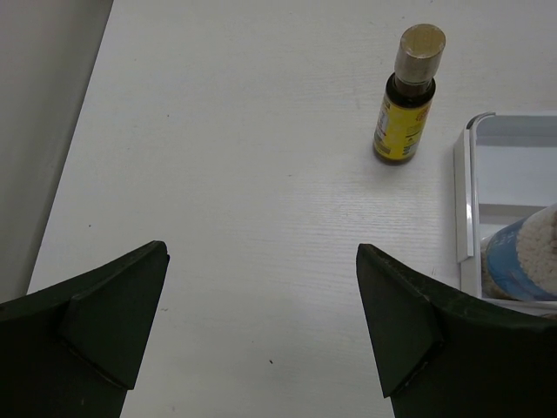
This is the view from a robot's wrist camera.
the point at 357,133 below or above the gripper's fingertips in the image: Above.
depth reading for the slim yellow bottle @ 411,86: 24.4 cm.
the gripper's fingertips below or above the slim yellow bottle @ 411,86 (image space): Below.
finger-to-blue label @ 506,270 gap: 19.4 cm.
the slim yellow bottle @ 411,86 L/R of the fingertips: Right.
